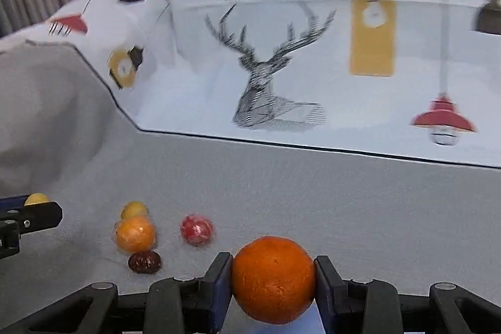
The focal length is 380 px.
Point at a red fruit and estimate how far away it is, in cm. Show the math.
Position in the image: (197, 229)
Edges: (181, 222), (211, 237)
Span in pixels = sqrt((211 - 181)**2 + (237 - 222)**2) = 34 px
Actual span ~ 3.2 cm
Depth = focal length * actual span / span in pixels = 380 * 3.2 / 34 = 35.8 cm
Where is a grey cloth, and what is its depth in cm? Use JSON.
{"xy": [427, 220], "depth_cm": 34.6}
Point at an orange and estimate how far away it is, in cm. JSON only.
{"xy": [272, 280], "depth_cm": 12.7}
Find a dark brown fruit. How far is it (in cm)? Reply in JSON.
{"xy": [145, 263], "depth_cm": 32.9}
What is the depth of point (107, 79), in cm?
46.6
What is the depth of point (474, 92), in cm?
43.1
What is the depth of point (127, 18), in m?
0.51
